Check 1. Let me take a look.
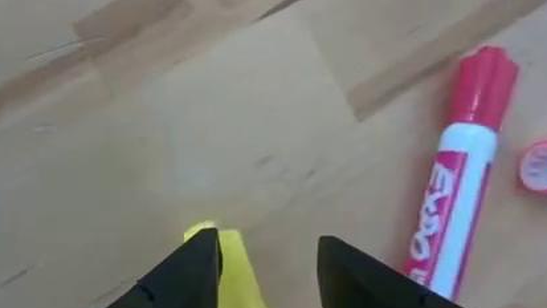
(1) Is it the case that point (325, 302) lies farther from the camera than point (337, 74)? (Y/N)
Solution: N
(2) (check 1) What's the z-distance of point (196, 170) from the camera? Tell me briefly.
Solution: About 11.7 cm from the camera.
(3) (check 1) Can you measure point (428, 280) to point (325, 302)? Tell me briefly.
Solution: That's roughly 4.8 cm.
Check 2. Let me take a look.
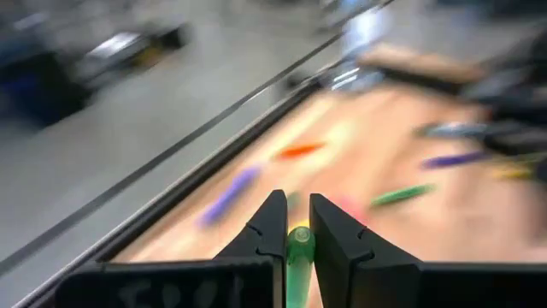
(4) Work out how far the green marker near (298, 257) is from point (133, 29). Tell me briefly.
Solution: Around 350.5 cm.
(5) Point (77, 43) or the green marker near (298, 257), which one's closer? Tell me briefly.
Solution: That's the green marker near (298, 257).
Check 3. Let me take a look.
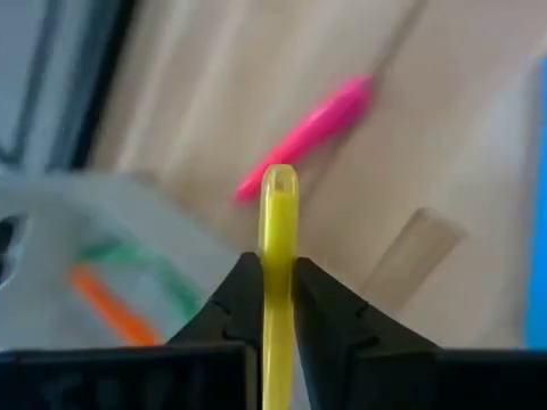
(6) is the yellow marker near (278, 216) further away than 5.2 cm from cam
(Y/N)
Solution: Y
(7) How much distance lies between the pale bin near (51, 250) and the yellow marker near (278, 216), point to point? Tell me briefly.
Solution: approx 18.9 cm
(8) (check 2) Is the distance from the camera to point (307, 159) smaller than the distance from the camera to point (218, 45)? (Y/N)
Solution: Y
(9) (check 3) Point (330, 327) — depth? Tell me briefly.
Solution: 6.8 cm or so.
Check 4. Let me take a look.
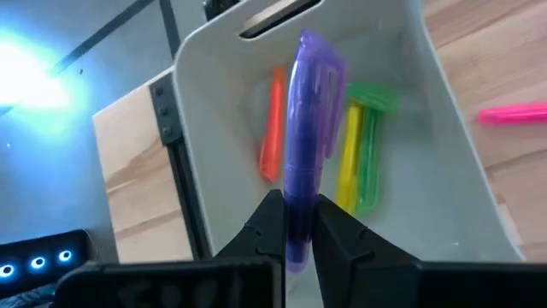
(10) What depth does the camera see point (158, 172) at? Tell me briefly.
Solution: Roughly 26.9 cm from the viewpoint.
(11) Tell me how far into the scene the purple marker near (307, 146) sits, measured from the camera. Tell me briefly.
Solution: Roughly 8.4 cm.
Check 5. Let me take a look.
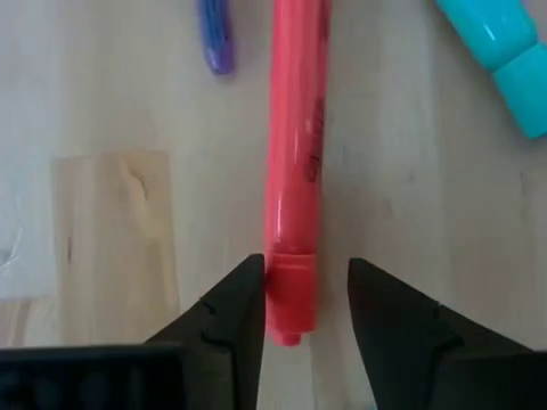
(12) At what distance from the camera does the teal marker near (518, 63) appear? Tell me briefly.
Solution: Close to 10.1 cm.
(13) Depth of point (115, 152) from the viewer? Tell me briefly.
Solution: About 12.4 cm from the camera.
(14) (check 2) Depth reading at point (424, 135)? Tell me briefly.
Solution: I'd say 47.9 cm.
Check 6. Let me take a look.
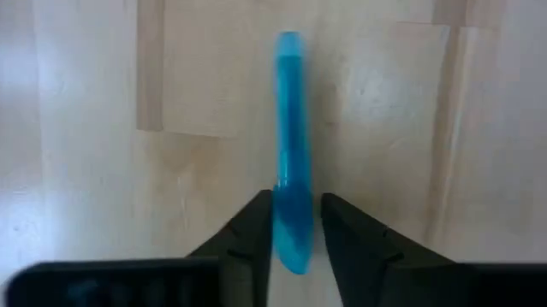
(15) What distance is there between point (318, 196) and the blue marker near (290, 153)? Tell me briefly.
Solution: 1.9 cm or so.
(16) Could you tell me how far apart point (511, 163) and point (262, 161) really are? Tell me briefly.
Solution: That's roughly 7.8 cm.
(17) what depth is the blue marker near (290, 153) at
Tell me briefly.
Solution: It's 8.9 cm away.
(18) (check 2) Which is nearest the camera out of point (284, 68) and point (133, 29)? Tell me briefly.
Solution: It's point (284, 68).
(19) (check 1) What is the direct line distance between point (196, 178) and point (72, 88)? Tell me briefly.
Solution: My estimate is 4.0 cm.
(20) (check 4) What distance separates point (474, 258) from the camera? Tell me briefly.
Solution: Looks like 16.5 cm.
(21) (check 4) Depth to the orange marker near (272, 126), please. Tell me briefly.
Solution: I'd estimate 20.7 cm.
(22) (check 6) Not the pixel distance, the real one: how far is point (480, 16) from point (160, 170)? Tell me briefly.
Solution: Just about 11.1 cm.
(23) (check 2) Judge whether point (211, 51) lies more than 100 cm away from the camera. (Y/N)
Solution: Y
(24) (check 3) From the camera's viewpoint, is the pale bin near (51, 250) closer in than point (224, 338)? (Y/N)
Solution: N
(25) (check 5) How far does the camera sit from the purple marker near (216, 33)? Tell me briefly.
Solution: About 11.6 cm from the camera.
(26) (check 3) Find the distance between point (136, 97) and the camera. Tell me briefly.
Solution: Roughly 20.8 cm.
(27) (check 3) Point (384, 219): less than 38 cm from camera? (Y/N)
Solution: Y
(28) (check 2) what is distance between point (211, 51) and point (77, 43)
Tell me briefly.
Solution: Around 117.7 cm, point to point.
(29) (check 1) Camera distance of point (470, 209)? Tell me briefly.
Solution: The depth is 13.5 cm.
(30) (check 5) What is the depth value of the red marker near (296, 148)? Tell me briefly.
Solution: Estimated at 10.5 cm.
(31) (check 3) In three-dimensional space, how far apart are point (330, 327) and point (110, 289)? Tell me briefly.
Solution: I'd say 21.2 cm.
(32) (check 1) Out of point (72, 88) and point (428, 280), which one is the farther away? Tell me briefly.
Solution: Point (428, 280) is more distant.
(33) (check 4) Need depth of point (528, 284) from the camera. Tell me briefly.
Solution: I'd say 3.6 cm.
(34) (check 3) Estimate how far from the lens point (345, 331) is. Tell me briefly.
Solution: Looks like 6.5 cm.
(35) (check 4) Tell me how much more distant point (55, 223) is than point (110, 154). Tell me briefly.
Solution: The gap is 137.1 cm.
